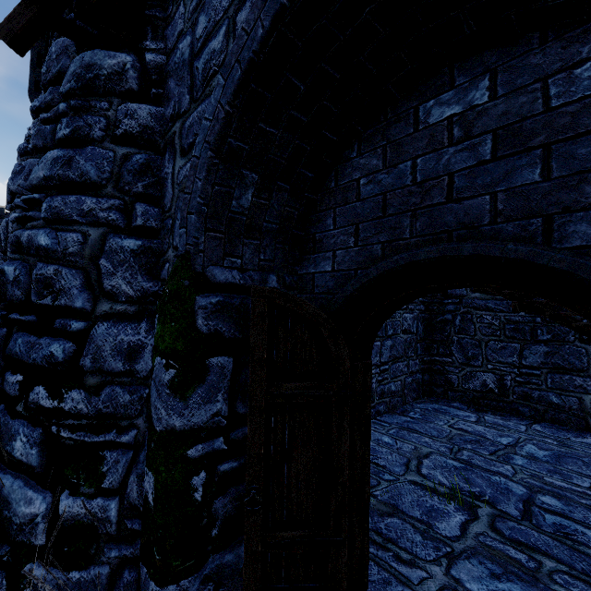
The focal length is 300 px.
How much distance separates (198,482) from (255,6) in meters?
3.11

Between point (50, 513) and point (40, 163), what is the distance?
10.7ft

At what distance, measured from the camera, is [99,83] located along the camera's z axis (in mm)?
3016

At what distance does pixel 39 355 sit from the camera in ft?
8.74

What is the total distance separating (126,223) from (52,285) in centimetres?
89

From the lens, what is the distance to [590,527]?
3.49m

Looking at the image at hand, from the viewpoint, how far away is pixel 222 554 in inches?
90.9

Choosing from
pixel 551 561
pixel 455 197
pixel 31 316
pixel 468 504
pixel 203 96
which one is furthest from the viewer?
pixel 468 504

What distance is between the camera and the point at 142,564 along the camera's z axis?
227 centimetres

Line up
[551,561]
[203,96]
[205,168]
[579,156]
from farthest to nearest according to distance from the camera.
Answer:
[551,561]
[203,96]
[205,168]
[579,156]

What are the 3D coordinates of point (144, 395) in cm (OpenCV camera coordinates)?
(-133, 88, 261)

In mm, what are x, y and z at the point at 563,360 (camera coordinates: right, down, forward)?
(6036, 1465, 6648)

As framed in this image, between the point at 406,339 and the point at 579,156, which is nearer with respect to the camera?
the point at 579,156

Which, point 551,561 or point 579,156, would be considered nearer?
point 579,156

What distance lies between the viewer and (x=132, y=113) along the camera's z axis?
2988mm

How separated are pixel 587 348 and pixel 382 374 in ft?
14.3

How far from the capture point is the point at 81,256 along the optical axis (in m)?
2.79

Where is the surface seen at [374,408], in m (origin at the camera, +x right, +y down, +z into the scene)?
(1.81, 2.60, 6.78)

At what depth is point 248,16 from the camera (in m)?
1.73

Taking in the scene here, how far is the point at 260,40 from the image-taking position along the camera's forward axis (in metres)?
1.65

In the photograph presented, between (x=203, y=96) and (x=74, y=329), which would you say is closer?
(x=203, y=96)

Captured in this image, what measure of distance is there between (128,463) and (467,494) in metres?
4.30

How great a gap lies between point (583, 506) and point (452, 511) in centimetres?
180
